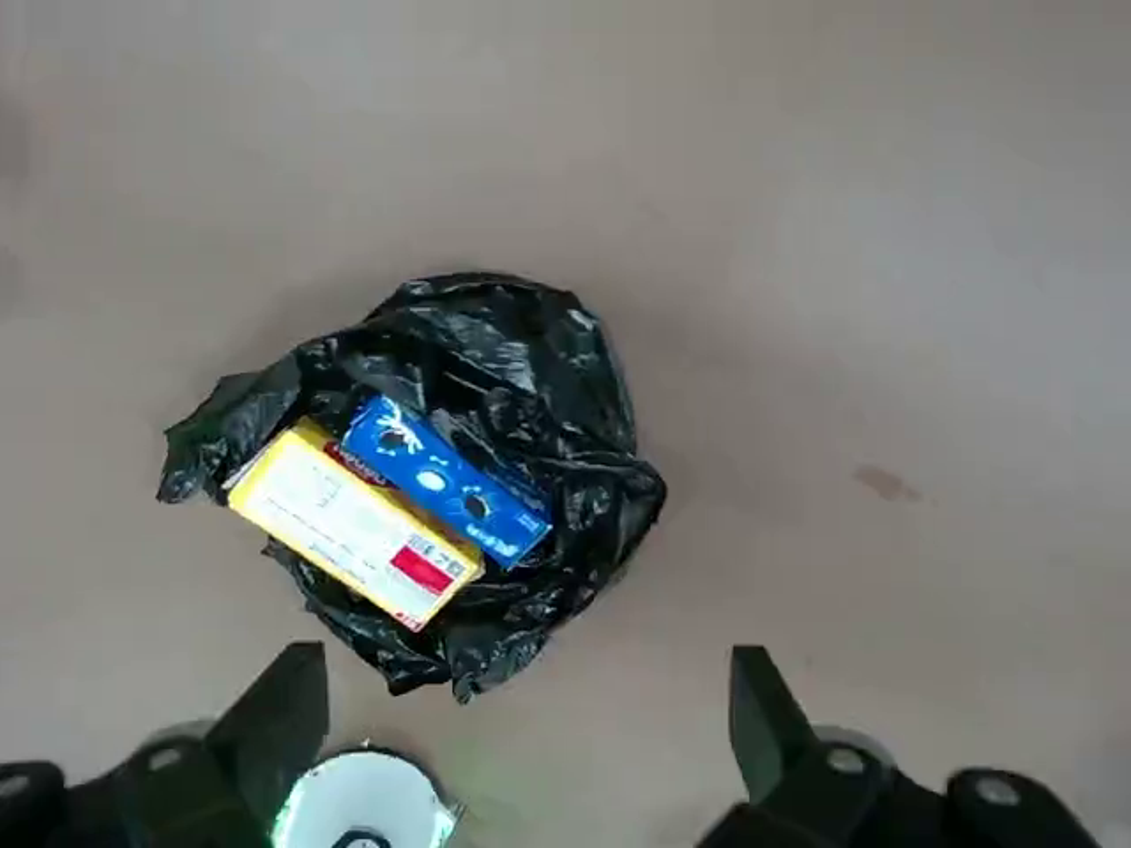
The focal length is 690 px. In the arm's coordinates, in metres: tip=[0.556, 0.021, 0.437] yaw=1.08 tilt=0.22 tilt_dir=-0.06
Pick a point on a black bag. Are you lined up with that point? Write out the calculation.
Black bag: pixel (500, 357)
Where the gripper would land: (517, 347)
Offset right in the image ≈ -0.011 m
Offset up in the image ≈ -0.007 m
Image right, in the arm's axes = (cos(yaw), sin(yaw)) = (cos(1.08), sin(1.08)) = (0.471, 0.882)
Image up, in the arm's axes = (-sin(yaw), cos(yaw)) = (-0.882, 0.471)
Move = offset right × image right + offset up × image up = -0.011 × (0.471, 0.882) + (-0.007) × (-0.882, 0.471) = (0.001, -0.013) m
Goal = tip + move = (0.556, 0.021) + (0.001, -0.013) = (0.557, 0.008) m
Distance to move = √(0.001² + (-0.013)²) = 0.013 m
Lined up (within 0.02 m)? 0.013 < 0.02, so yes
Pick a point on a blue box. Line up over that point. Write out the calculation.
Blue box: pixel (488, 511)
Where the gripper would land: (517, 347)
Offset right in the image ≈ -0.027 m
Offset up in the image ≈ -0.144 m
Image right, in the arm's axes = (cos(yaw), sin(yaw)) = (cos(1.08), sin(1.08)) = (0.471, 0.882)
Image up, in the arm's axes = (-sin(yaw), cos(yaw)) = (-0.882, 0.471)
Move = offset right × image right + offset up × image up = -0.027 × (0.471, 0.882) + (-0.144) × (-0.882, 0.471) = (0.114, -0.092) m
Goal = tip + move = (0.556, 0.021) + (0.114, -0.092) = (0.670, -0.071) m
Distance to move = √(0.114² + (-0.092)²) = 0.146 m
Lined up before the move (within 0.02 m)? 0.146 ≥ 0.02, so no
